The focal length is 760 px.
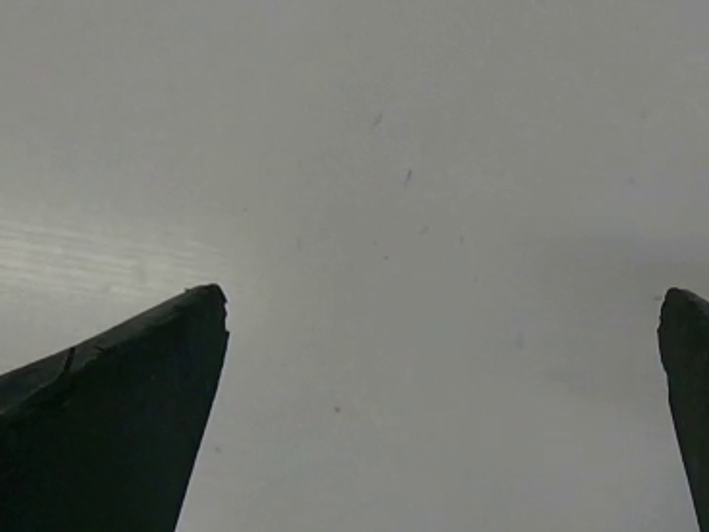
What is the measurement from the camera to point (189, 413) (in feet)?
0.461

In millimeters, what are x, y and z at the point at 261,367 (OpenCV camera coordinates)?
(-44, 48, 382)

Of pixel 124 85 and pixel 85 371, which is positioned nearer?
pixel 85 371

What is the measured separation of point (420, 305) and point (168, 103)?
0.170 meters

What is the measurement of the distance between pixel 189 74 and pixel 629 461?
301mm

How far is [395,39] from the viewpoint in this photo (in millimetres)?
410

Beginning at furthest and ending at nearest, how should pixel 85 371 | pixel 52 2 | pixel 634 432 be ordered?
1. pixel 52 2
2. pixel 634 432
3. pixel 85 371

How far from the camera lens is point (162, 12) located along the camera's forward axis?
420 millimetres

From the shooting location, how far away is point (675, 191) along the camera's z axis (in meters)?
0.385

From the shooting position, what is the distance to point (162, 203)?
400mm

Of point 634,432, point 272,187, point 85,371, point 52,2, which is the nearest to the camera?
point 85,371

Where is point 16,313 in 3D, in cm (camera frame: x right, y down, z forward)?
(-16.2, 2.2, 39.4)

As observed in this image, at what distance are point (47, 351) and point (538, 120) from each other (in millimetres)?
272

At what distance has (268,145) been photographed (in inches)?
15.85

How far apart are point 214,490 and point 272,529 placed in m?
0.032

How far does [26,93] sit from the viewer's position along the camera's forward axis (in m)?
0.415

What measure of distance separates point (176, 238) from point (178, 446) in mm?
272

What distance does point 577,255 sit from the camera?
0.382m

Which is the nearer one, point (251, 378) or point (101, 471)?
point (101, 471)

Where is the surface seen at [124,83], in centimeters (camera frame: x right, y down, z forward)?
(-12.0, -9.7, 41.3)

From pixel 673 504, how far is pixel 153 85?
0.340m

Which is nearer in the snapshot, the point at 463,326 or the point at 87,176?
the point at 463,326

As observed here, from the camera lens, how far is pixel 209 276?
0.392 m
